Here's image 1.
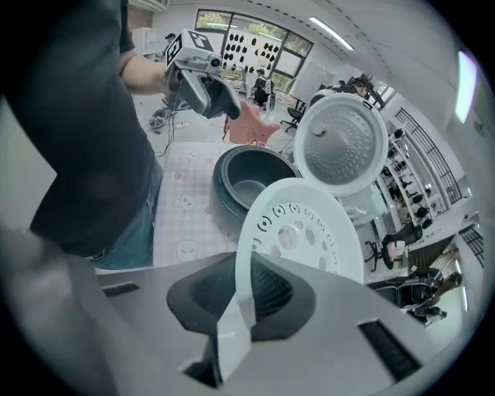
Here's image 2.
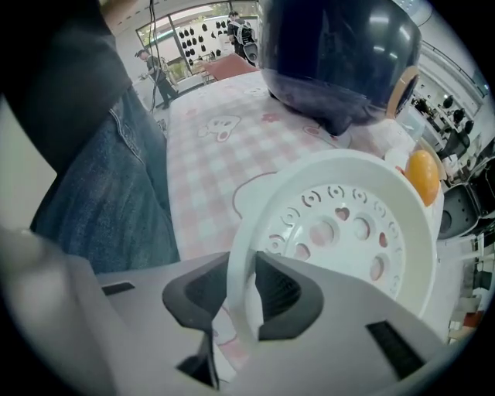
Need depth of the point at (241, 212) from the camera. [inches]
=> 5.4 inches.
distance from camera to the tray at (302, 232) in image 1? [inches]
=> 6.1 inches.
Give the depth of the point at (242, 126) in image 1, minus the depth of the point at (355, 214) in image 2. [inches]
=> 41.6 inches.
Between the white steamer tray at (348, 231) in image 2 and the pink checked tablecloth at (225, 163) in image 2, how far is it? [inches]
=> 7.6 inches.
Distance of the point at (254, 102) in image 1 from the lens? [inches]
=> 111.5 inches.
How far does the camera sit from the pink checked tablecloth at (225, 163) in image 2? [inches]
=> 6.6 inches.
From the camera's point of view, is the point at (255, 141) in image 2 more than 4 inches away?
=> Yep.
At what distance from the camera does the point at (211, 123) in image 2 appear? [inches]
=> 8.7 inches.
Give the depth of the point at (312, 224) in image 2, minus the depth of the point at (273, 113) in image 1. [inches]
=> -104.8 inches.
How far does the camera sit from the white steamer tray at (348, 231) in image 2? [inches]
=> 4.5 inches.
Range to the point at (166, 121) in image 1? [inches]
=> 69.5 inches.
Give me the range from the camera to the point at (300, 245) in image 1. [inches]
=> 5.8 inches.
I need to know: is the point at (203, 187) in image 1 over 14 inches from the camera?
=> Yep.
